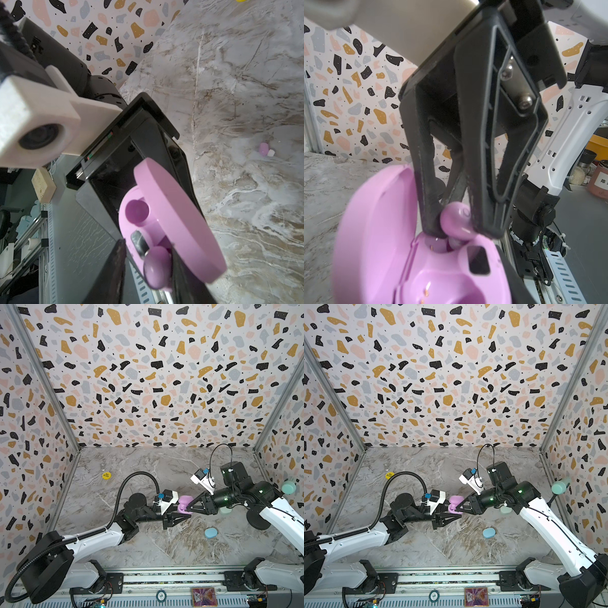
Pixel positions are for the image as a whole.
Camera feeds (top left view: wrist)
the pink earbud located at column 158, row 265 fingertip range (cm)	1.0
